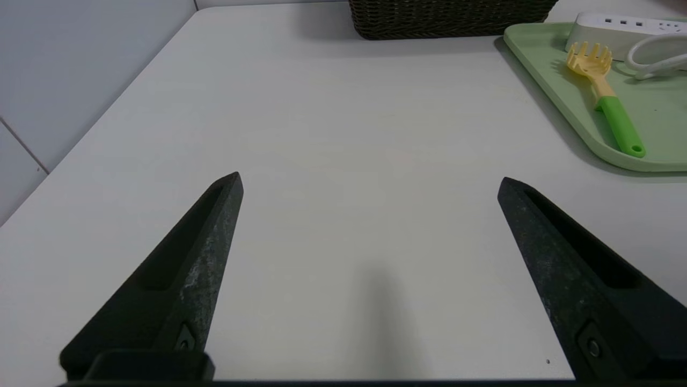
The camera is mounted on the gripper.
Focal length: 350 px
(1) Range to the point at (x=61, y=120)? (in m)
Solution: 0.297
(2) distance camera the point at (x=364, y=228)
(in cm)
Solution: 23.0
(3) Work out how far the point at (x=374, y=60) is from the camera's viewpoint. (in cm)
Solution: 39.4
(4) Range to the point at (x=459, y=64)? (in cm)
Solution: 38.1
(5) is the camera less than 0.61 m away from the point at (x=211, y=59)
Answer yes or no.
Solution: Yes.
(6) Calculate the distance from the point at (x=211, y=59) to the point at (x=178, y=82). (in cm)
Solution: 5.9
